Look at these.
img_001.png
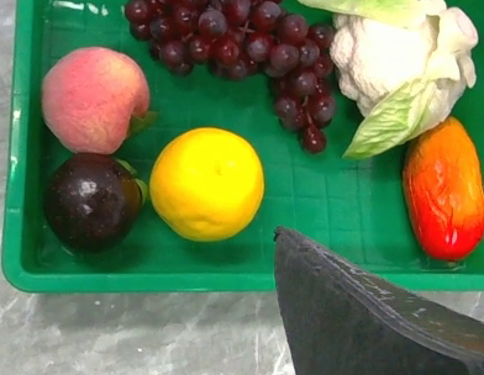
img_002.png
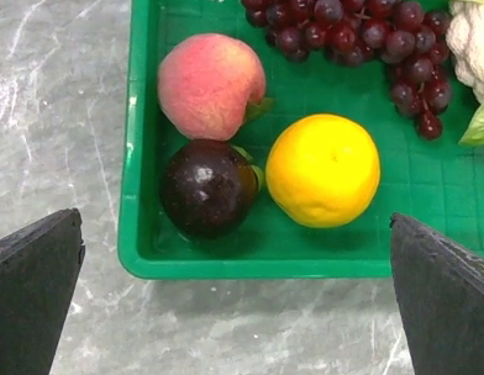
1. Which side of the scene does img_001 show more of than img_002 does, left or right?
right
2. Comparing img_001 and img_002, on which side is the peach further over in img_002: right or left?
right
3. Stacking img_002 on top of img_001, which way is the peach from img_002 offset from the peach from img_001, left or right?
right
